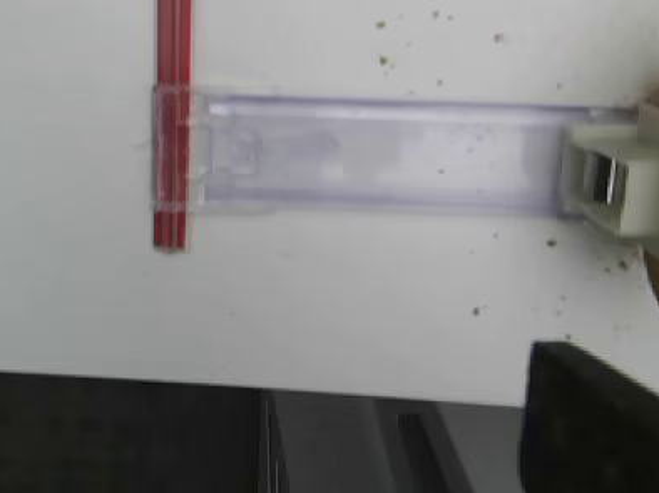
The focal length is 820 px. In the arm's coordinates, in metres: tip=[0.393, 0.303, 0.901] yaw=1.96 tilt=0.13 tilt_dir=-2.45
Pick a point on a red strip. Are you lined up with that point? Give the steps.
Red strip: at (171, 194)
Going straight down, the gripper lands at: (254, 196)
Error right in the picture ≈ -0.026 m
Error up in the picture ≈ 0.001 m
Picture right, in the arm's axes = (cos(yaw), sin(yaw)) = (cos(1.96), sin(1.96)) = (-0.379, 0.925)
Picture up, in the arm's axes = (-sin(yaw), cos(yaw)) = (-0.925, -0.379)
Move = error right * picture right + error up * picture up = -0.026 * (-0.379, 0.925) + 0.001 * (-0.925, -0.379) = (0.009, -0.024) m
Goal = tip + move = (0.393, 0.303) + (0.009, -0.024) = (0.402, 0.279) m
Distance to move = sqrt(0.009^2 + (-0.024)^2) = 0.026 m
Lined up (within 0.02 m)? 0.026 >= 0.02, so no
